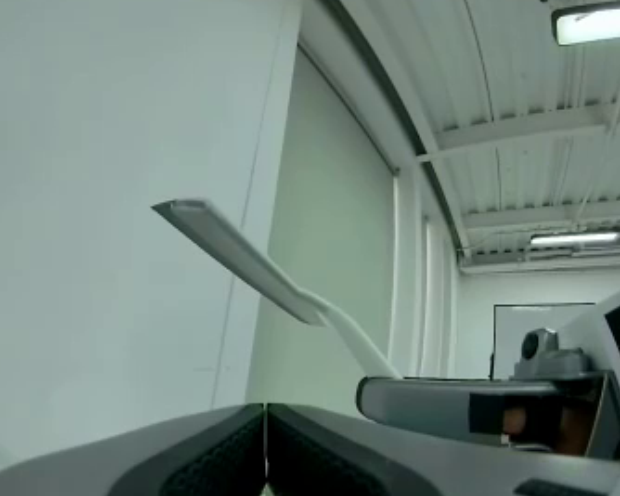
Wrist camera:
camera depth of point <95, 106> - 0.396 metres.
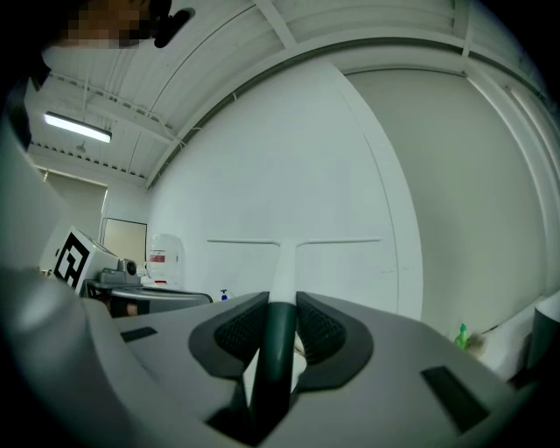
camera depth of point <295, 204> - 0.584 metres.
